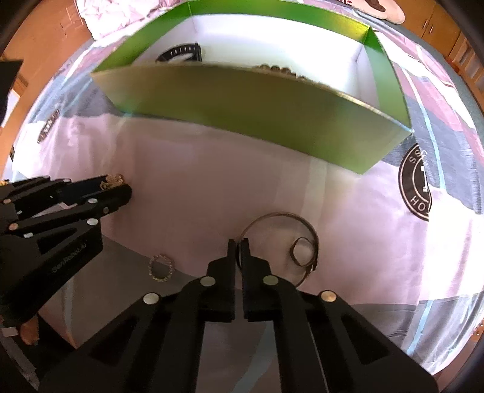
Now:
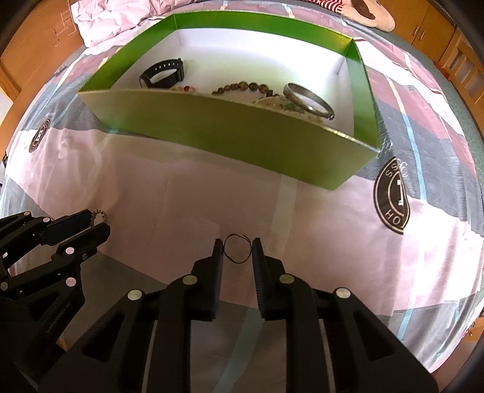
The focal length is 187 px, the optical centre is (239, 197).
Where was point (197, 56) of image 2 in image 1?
[214, 43]
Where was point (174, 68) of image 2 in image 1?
[190, 53]
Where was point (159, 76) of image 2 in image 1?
[174, 61]
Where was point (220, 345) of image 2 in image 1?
[242, 341]
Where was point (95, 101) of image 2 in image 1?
[110, 82]
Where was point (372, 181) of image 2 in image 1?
[396, 167]
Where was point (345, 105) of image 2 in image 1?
[368, 90]
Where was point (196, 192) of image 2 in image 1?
[219, 173]
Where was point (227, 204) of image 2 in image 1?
[253, 185]
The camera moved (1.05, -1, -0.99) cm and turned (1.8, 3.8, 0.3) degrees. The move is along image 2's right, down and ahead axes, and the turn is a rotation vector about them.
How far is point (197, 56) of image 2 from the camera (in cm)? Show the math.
Match in image 1: (214, 43)
Lens distortion: too large to triangulate
Estimated depth ~ 21.7 cm
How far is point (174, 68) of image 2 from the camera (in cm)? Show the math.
Match in image 1: (190, 53)
Lens distortion: too large to triangulate
Estimated depth ~ 20.6 cm
